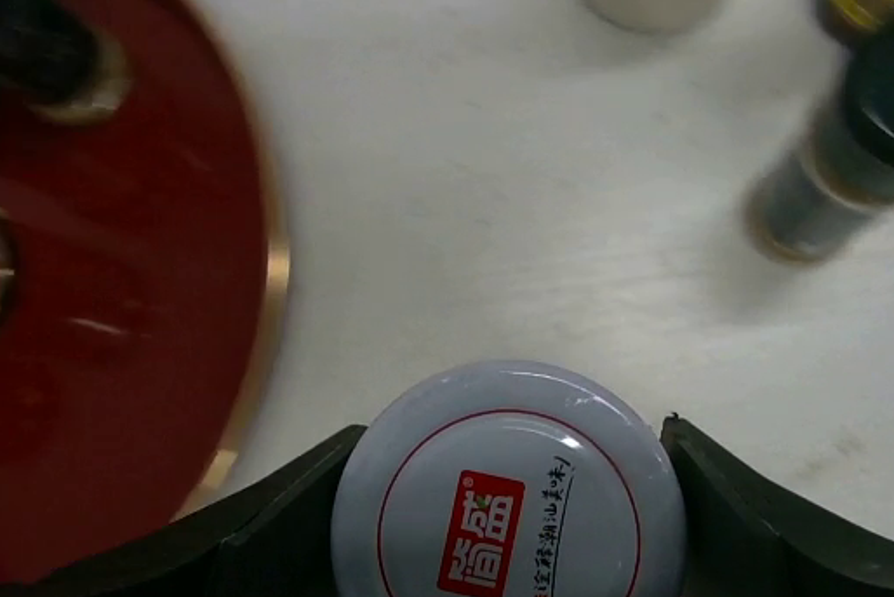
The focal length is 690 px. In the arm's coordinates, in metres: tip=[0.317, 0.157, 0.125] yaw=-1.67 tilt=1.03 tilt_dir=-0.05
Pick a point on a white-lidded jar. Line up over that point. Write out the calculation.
White-lidded jar: pixel (507, 536)
Where the gripper would land: (517, 439)
Gap right in the image ≈ 0.004 m
Gap up in the image ≈ -0.015 m
Image right, in the arm's axes = (cos(yaw), sin(yaw)) = (cos(-1.67), sin(-1.67)) = (-0.099, -0.995)
Image up, in the arm's axes = (-sin(yaw), cos(yaw)) = (0.995, -0.099)
Move = gap right × image right + gap up × image up = 0.004 × (-0.099, -0.995) + (-0.015) × (0.995, -0.099) = (-0.015, -0.002) m
Goal = tip + move = (0.317, 0.157) + (-0.015, -0.002) = (0.302, 0.155) m
Length of the move = √((-0.015)² + (-0.002)²) = 0.015 m
Lined up already (within 0.02 m)? 0.015 < 0.02, so yes
